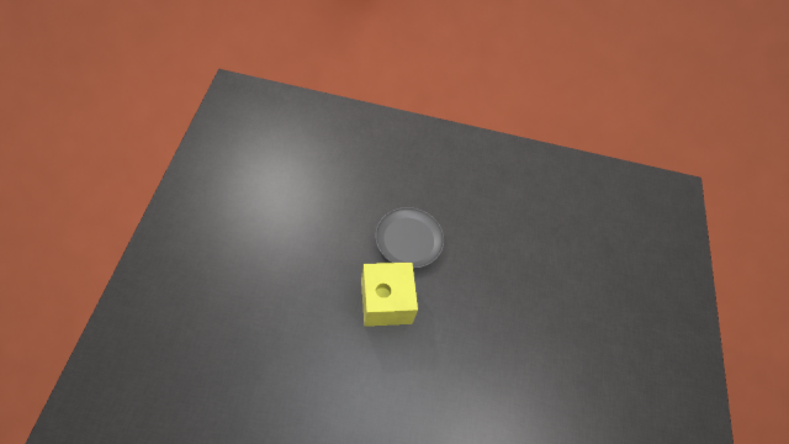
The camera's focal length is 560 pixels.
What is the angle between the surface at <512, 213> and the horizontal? ~0 deg
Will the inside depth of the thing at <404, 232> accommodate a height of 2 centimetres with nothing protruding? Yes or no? no
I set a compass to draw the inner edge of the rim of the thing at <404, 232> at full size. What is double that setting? ~13 centimetres
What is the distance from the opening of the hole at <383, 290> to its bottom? ~2 centimetres
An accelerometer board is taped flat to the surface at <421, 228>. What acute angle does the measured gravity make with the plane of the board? ~89 deg
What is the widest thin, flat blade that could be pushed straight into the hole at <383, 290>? ~3 centimetres
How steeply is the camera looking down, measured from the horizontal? ~59 deg
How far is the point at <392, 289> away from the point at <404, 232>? ~17 centimetres
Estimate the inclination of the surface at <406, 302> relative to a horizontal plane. ~0 deg
